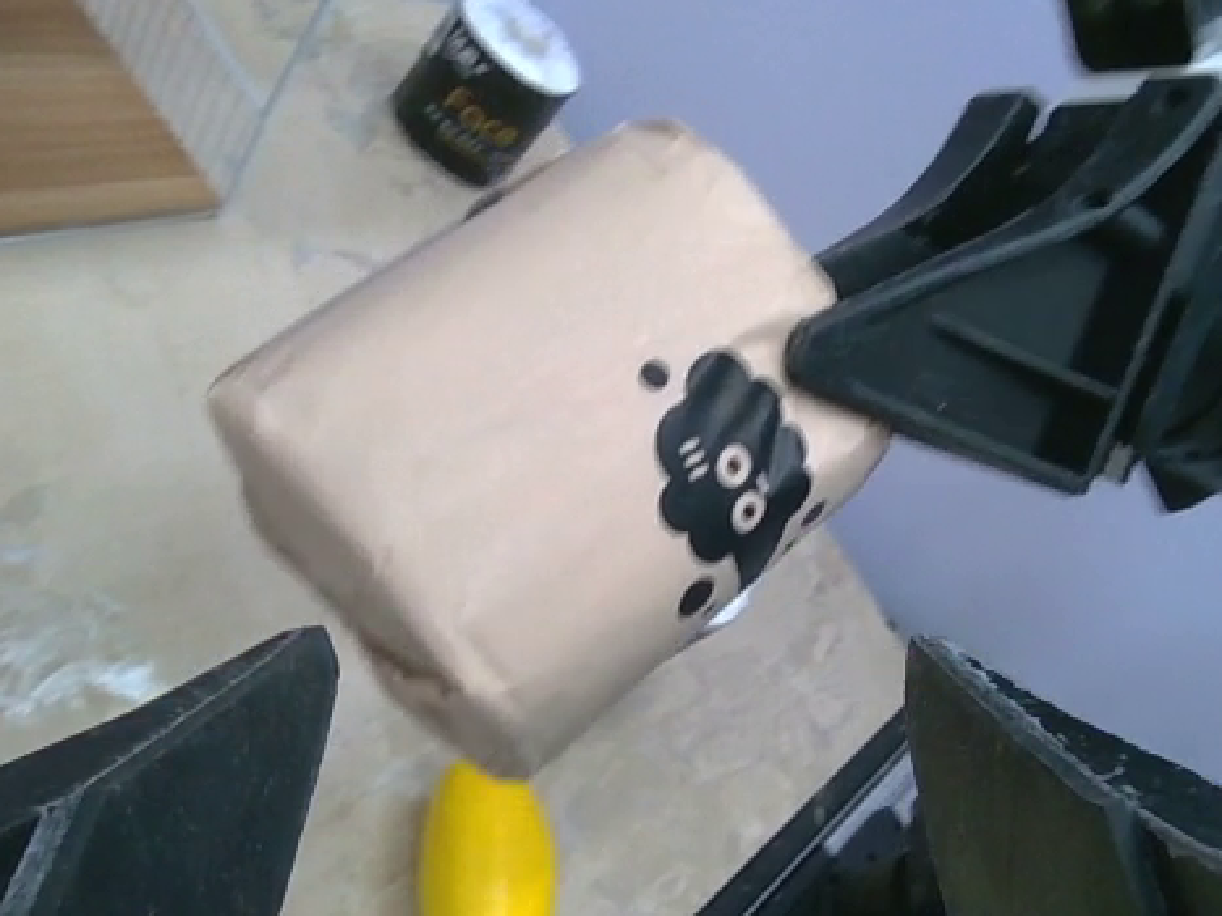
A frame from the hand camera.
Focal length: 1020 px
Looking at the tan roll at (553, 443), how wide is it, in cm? 12cm
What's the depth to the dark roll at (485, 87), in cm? 70cm
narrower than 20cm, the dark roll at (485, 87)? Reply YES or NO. YES
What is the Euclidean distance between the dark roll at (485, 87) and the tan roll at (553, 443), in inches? 23in
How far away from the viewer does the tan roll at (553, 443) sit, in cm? 19cm
